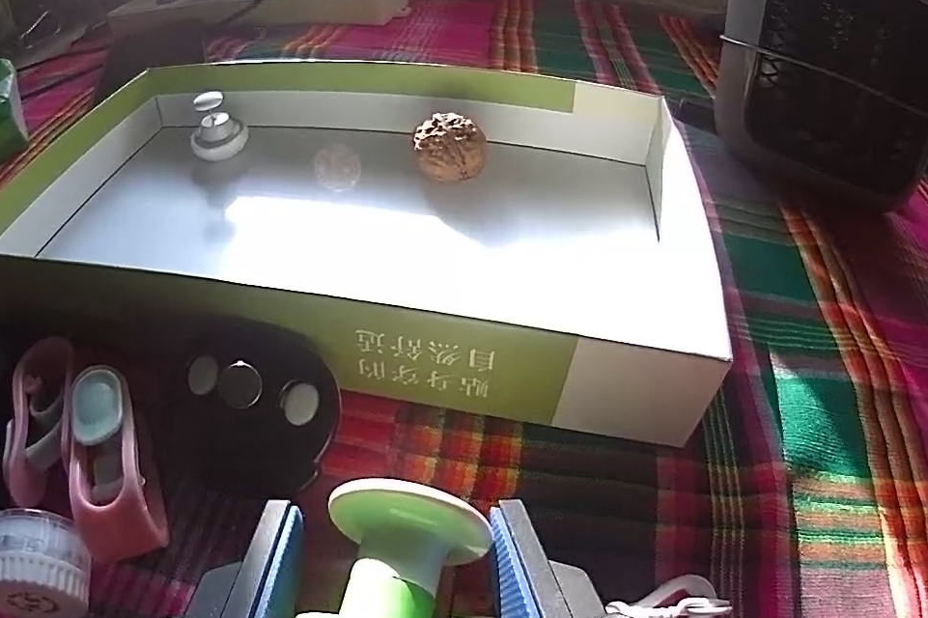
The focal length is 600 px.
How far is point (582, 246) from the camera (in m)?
0.192
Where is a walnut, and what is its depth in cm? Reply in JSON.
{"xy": [448, 141], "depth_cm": 20.3}
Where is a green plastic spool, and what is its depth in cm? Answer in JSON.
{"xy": [410, 533], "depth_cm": 10.6}
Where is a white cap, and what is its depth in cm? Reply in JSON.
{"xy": [35, 564], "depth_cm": 10.3}
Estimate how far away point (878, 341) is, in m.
0.162
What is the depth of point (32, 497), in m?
0.130
